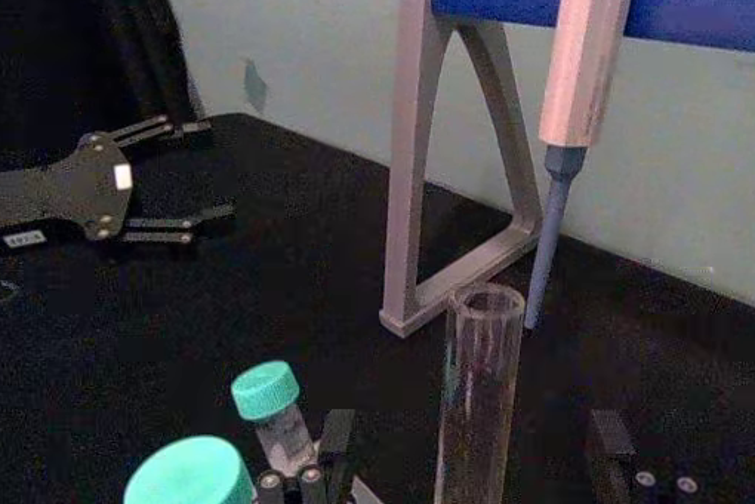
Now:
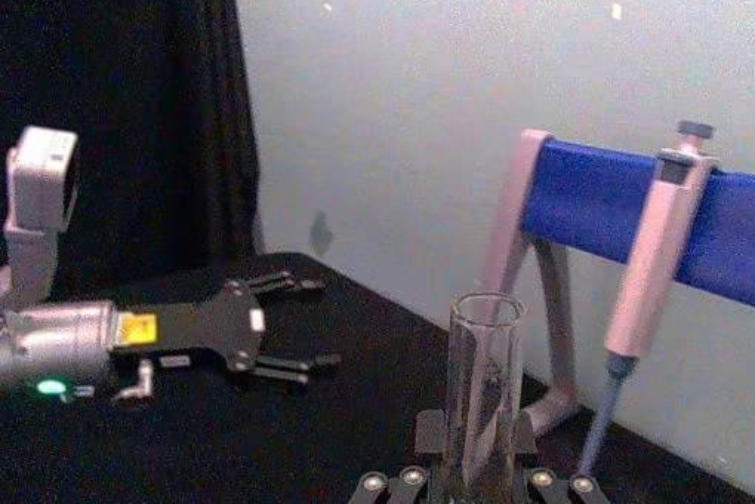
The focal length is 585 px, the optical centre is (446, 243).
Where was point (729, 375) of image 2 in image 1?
[714, 169]
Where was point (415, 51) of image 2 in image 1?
out of view
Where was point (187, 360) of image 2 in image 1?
[40, 236]
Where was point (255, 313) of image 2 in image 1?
[121, 169]
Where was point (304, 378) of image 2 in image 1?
[188, 238]
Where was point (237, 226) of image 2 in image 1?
[168, 93]
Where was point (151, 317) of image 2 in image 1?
out of view
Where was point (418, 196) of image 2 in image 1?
[342, 17]
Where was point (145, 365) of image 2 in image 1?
out of view
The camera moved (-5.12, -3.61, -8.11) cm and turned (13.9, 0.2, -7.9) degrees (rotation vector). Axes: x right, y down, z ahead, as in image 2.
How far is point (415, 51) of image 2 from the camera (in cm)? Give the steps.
Match in image 1: out of view, so can't triangulate
Estimated depth ≈ 65.3 cm
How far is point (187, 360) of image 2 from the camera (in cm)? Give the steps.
Match in image 1: (40, 236)
Lens distortion: small
Corrected for the turn = (40, 236) rotated by (-13.9, -0.2, 7.9) degrees = (26, 322)
Disparity in x = 26 - 187 = -161 px
Pixels from centre = 26 - 446 = -420 px
Depth = (focal length · move right - pixels from centre · move ahead) / disparity = (585 · (-5.12) - (-420) · (-8.11)) / (-161) = (-2995.2 - 3406.2) / (-161) = -6401.4 / (-161) = 39.8 cm
